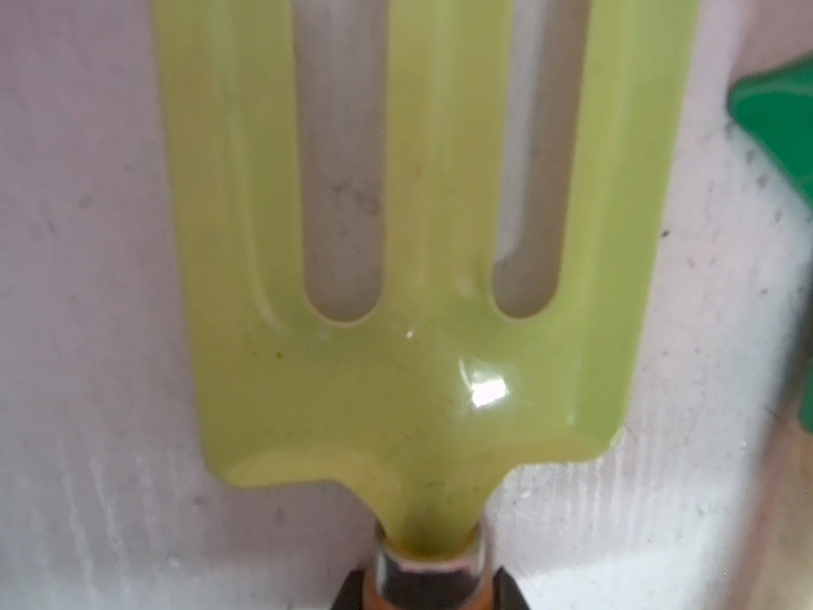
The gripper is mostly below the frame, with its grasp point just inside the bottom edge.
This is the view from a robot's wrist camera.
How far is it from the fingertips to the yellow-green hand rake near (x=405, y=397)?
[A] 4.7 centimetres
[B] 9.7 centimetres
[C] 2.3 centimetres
[A] 4.7 centimetres

